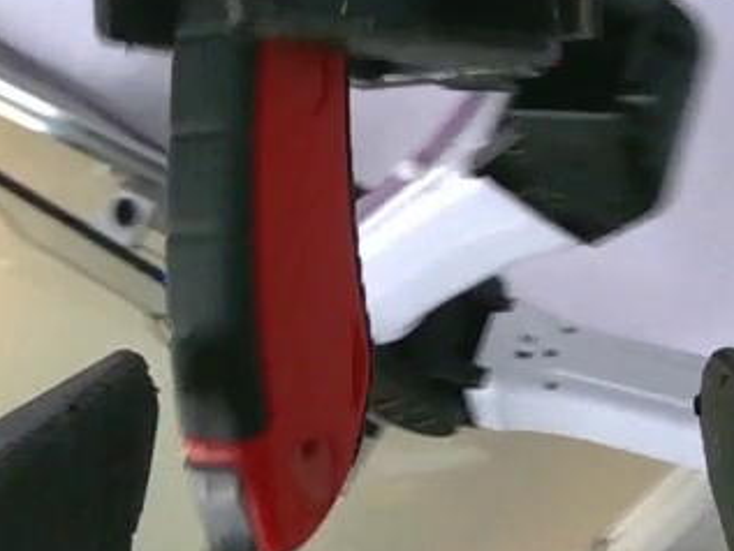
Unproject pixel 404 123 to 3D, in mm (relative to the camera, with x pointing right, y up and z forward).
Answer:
(30, 119, 782)

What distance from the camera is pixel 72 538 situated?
0.391ft

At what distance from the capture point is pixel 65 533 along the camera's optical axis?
117 millimetres

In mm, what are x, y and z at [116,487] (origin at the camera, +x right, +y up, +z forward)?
(-33, -28, 135)

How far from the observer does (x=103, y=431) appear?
0.130m

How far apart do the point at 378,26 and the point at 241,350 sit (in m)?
0.060

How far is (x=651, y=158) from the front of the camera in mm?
321

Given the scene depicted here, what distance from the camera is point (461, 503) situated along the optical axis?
5.878ft

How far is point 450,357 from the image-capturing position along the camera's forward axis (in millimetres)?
535

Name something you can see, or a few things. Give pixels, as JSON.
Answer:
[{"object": "knife", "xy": [262, 153]}]

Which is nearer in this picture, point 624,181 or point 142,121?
point 624,181

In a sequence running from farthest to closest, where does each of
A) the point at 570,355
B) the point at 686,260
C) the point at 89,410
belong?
the point at 686,260
the point at 570,355
the point at 89,410

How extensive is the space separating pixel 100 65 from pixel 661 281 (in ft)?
1.631

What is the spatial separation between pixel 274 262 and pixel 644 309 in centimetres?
74.5

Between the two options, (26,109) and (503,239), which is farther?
(26,109)

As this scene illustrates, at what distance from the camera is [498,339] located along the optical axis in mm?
539

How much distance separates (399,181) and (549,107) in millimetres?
144

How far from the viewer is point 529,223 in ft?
1.230
